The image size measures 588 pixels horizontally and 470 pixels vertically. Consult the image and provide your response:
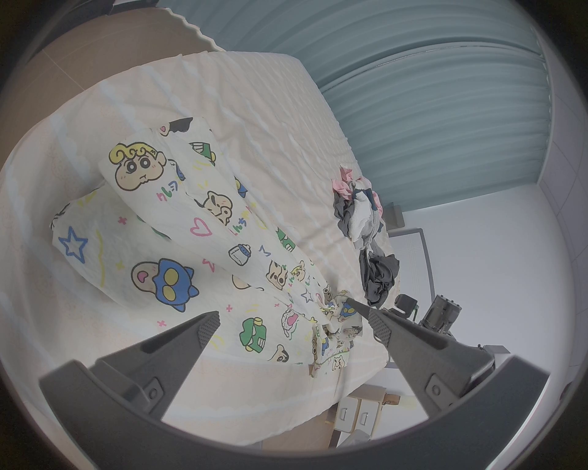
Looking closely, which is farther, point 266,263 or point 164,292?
point 266,263

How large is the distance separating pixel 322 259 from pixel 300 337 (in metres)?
0.183

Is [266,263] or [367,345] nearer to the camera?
[266,263]

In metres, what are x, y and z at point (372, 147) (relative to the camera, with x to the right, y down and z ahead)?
(0.724, -0.805, 1.265)

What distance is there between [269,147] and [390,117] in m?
1.327

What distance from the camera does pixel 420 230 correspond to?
1.582 meters

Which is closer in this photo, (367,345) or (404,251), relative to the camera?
(367,345)

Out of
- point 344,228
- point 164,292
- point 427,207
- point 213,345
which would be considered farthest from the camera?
point 427,207

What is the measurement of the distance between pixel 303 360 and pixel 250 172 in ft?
1.109

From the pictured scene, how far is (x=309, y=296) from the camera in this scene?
0.868 ft

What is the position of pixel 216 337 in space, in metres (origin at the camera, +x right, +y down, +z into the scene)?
(-0.082, 0.108, 0.140)

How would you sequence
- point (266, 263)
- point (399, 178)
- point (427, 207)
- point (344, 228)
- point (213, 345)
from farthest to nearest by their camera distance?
point (427, 207) > point (399, 178) > point (344, 228) > point (266, 263) > point (213, 345)

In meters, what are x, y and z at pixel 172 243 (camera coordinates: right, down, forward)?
(-0.106, 0.008, 0.118)

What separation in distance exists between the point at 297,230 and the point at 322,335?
0.213 metres

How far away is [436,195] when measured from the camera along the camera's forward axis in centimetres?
147.3

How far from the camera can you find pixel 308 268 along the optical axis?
0.296 m

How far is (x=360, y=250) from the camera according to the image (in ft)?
2.259

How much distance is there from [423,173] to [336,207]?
1551 millimetres

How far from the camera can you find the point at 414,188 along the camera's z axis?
151.7cm

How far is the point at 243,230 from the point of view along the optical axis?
0.634 feet

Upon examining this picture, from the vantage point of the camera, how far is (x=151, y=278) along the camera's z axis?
10.1 cm

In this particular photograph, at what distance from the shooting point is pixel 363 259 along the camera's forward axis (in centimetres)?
68.4

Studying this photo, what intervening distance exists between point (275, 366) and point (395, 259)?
2.530 feet
